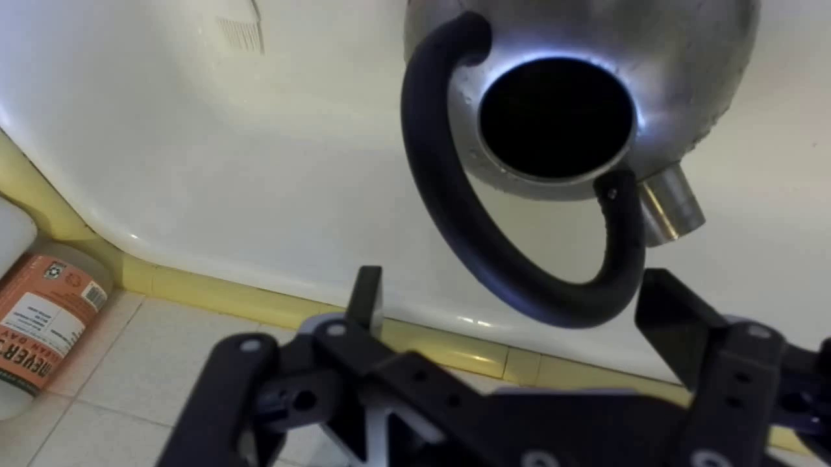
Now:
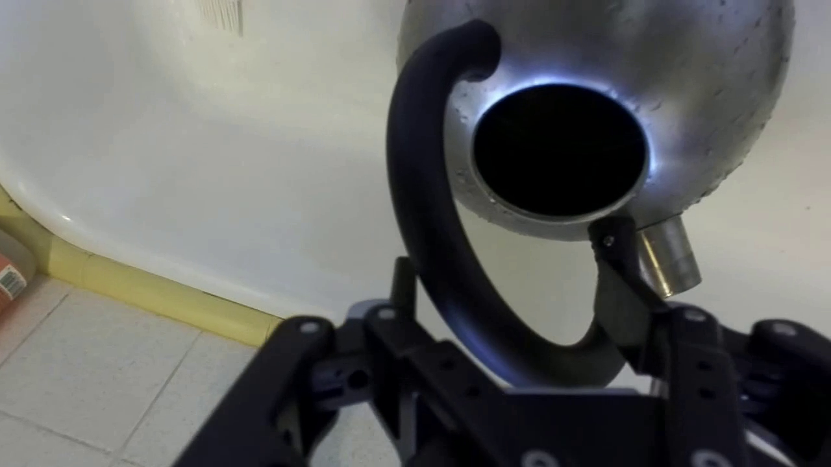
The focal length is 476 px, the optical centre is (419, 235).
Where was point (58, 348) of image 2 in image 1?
[141, 350]
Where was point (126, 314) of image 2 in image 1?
[194, 315]
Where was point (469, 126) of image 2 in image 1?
[473, 106]
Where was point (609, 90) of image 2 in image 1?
[590, 57]
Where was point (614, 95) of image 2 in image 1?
[595, 60]
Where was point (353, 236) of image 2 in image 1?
[384, 223]
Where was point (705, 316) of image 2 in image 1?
on the gripper
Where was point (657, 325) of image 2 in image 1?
on the gripper
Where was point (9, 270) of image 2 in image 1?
[92, 285]
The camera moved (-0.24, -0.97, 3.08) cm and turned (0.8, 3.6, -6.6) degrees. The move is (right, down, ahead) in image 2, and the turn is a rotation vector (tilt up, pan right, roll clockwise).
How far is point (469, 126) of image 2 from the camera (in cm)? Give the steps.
Same point in image 1: (473, 106)
Lens distortion: small
With the camera's turn undone = (473, 106) rotated by (-0.8, -3.6, 6.6) degrees = (457, 119)
Parallax in x = 457 - 469 = -12 px
Pixels from centre = 457 - 419 = 38 px
Depth = (focal length * move right - pixels from centre * move ahead) / parallax = (476 * (-0.24) - 38 * 3.08) / (-12) = (-114.24 - 117.04) / (-12) = -231.28 / (-12) = 19.3 cm
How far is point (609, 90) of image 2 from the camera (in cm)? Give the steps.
Same point in image 1: (590, 57)
Lens distortion: small
With the camera's turn undone = (590, 57) rotated by (-0.8, -3.6, 6.6) degrees = (575, 87)
Parallax in x = 575 - 609 = -34 px
Pixels from centre = 575 - 419 = 156 px
Depth = (focal length * move right - pixels from centre * move ahead) / parallax = (476 * (-0.24) - 156 * 3.08) / (-34) = (-114.24 - 480.48) / (-34) = -594.72 / (-34) = 17.5 cm
